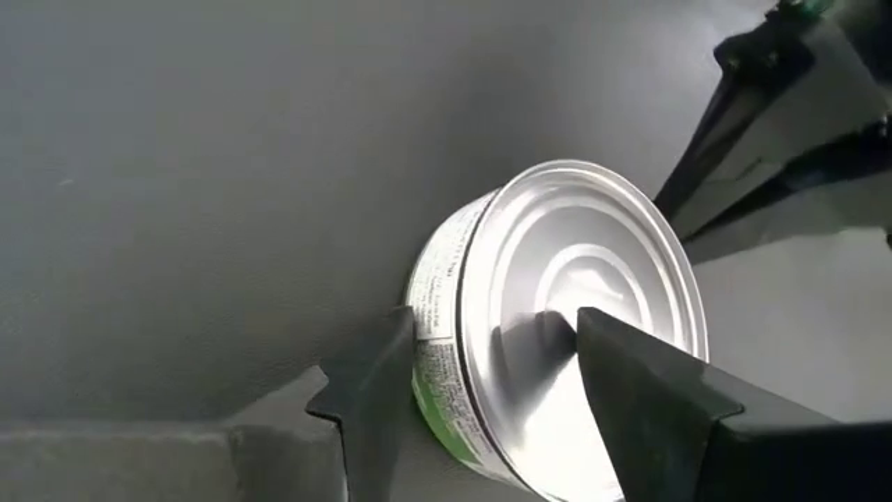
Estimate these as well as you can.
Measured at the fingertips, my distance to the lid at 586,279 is 2.8 cm.
